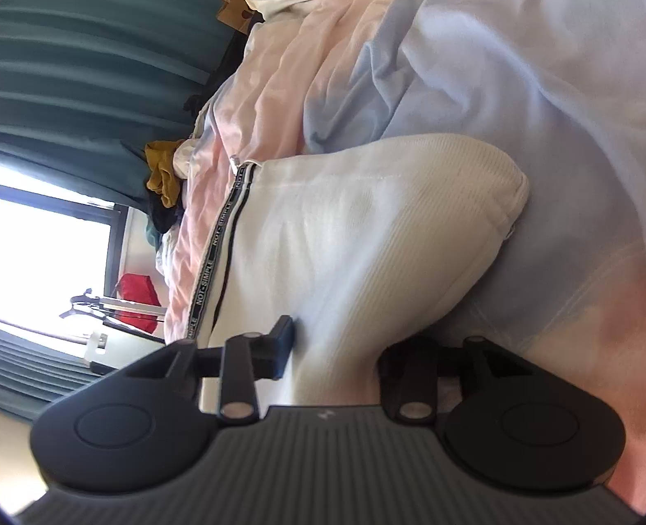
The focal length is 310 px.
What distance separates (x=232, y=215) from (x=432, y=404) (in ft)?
0.618

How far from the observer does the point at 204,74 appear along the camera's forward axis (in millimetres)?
1181

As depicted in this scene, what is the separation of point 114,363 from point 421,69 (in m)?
1.157

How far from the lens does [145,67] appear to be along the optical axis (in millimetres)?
1041

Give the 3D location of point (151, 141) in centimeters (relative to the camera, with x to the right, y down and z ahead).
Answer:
(-80.0, -55.4, 117.6)

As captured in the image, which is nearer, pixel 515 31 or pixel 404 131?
pixel 515 31

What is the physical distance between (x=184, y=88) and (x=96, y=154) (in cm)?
52.3

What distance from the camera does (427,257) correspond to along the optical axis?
0.277 feet

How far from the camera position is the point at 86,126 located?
987mm

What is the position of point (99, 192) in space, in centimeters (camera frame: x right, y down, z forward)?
(-99.9, -30.1, 106.7)

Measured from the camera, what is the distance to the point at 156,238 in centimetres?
121.4

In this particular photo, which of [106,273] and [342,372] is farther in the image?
[106,273]

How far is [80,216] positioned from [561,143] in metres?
1.877

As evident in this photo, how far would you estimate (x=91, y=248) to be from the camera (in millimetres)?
1383

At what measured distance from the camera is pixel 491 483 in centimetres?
3.5

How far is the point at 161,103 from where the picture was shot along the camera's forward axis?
3.773 ft

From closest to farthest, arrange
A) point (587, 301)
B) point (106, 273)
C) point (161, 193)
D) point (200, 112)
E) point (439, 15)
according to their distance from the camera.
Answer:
1. point (587, 301)
2. point (439, 15)
3. point (200, 112)
4. point (161, 193)
5. point (106, 273)

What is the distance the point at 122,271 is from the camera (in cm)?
138.7

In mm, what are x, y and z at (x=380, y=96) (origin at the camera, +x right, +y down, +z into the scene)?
(36, -104, 168)

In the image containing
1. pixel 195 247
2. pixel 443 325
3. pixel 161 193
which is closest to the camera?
pixel 443 325

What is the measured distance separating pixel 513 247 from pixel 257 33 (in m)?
0.442

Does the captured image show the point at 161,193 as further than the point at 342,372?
Yes

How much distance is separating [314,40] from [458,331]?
27.4cm
